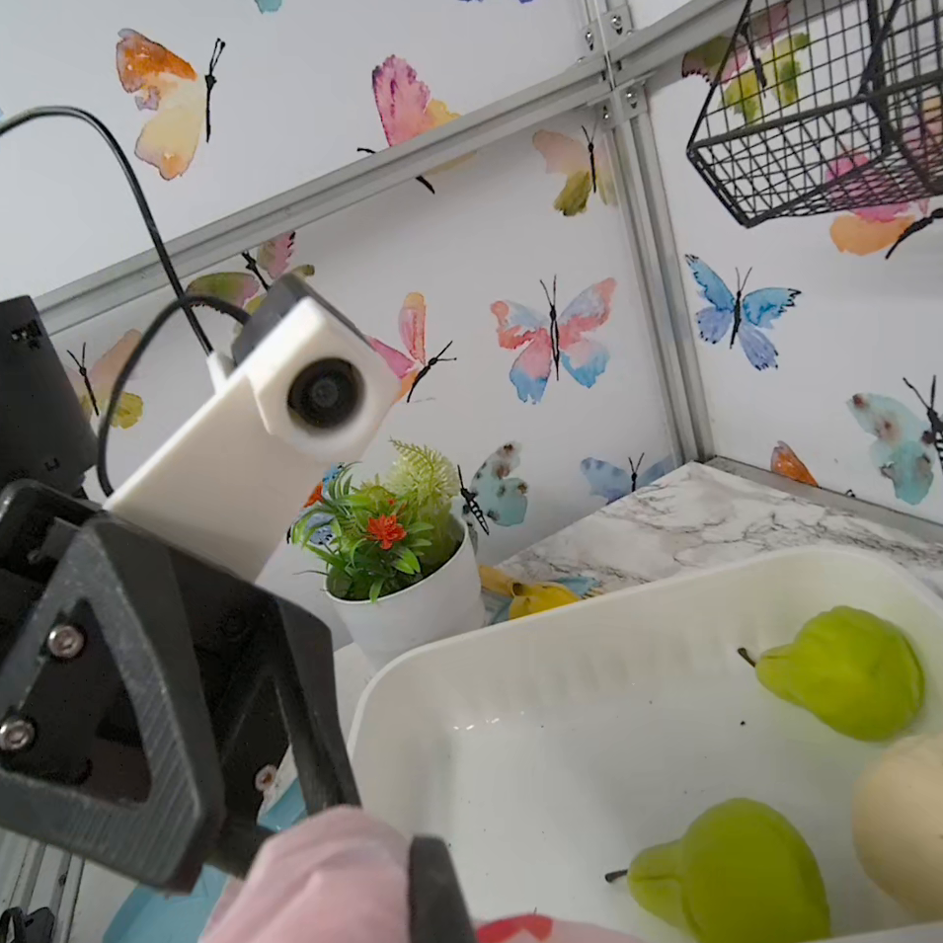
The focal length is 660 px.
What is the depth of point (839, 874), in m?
0.329
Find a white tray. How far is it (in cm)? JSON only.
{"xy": [552, 738], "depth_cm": 47.1}
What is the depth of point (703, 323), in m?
0.706
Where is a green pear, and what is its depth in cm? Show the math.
Location: (848, 671)
Endpoints: (819, 717), (879, 617)
Span in the image = sqrt((879 - 819)^2 + (717 - 617)^2) = 117 px
Actual span ≈ 6.3 cm
Distance from the camera = focal length * actual span / span in the image = 660 * 6.3 / 117 = 35.5 cm
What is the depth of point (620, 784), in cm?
41.8
